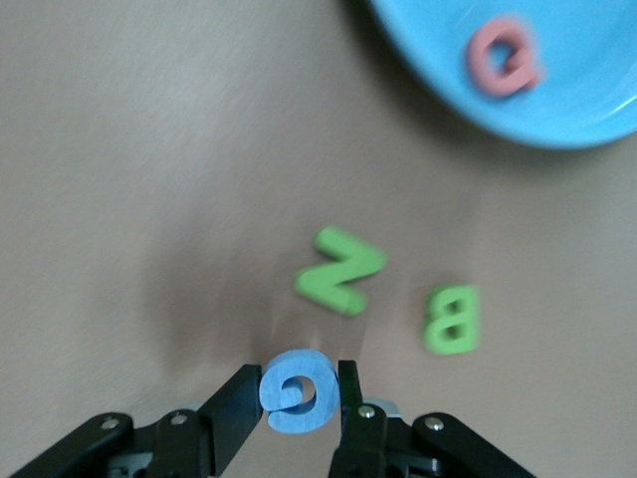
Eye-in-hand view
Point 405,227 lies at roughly 18cm from the camera.
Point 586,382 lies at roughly 21cm from the camera.
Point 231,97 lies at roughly 16cm from the camera.
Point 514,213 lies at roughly 19cm from the camera.
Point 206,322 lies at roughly 16cm from the camera.
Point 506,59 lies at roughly 18cm from the camera.
